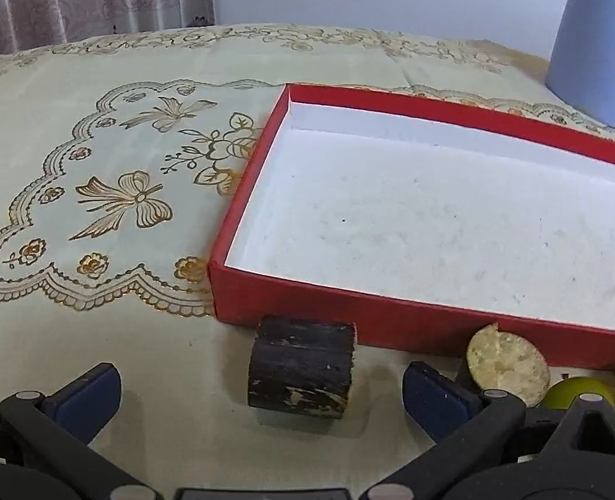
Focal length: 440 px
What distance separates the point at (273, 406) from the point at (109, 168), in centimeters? 20.4
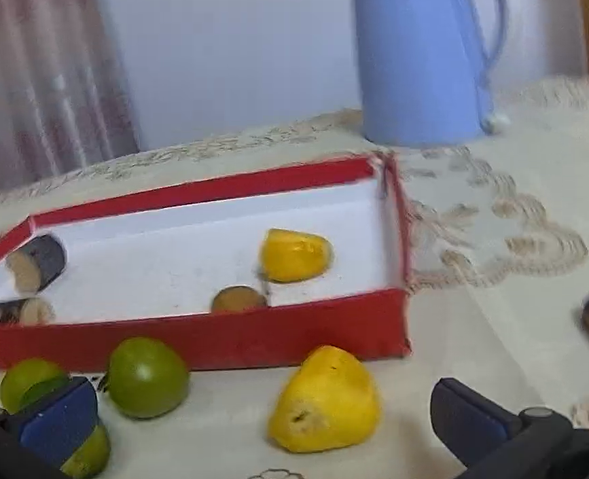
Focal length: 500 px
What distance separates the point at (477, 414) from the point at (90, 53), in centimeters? 149.7
